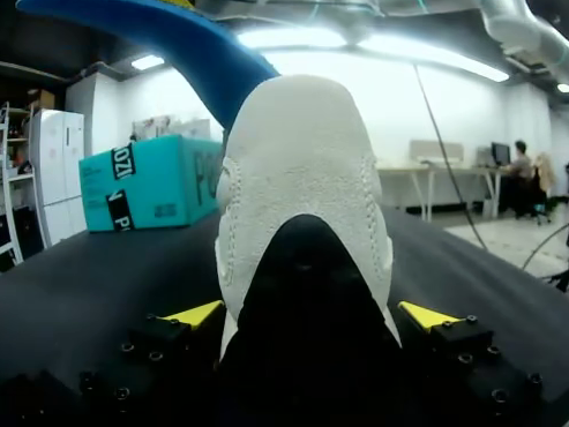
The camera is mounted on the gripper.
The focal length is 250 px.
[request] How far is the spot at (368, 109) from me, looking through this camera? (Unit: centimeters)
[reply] 292.8 cm
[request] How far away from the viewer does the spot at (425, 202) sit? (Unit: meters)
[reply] 3.009 m
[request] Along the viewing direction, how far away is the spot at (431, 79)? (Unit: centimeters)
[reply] 280.3 cm
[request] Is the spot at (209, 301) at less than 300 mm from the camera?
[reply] Yes
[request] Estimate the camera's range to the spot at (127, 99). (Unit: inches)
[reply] 114.1 in
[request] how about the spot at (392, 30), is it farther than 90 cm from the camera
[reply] Yes
